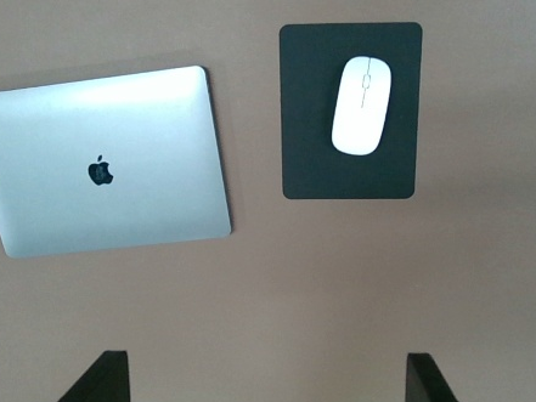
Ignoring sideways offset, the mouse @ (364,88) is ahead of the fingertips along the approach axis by 38.4 centimetres.
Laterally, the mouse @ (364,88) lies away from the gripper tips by 8.6 centimetres right.
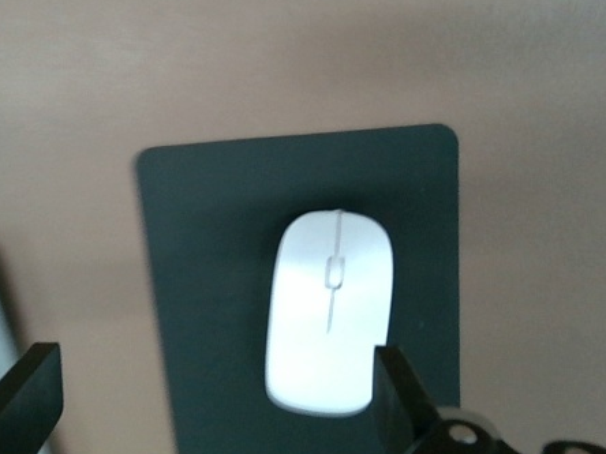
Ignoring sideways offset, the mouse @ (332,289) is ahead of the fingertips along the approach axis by 9.2 centimetres.
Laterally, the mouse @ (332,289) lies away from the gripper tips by 5.0 centimetres right.
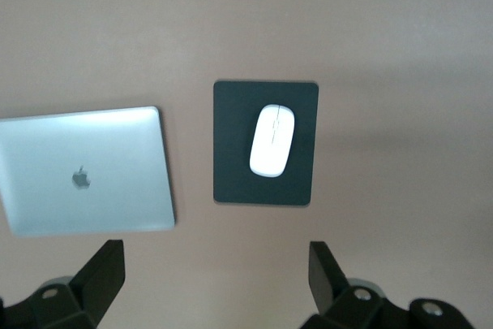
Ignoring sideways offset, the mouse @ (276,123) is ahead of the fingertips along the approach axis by 32.2 centimetres.
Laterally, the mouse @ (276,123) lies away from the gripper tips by 7.1 centimetres right.
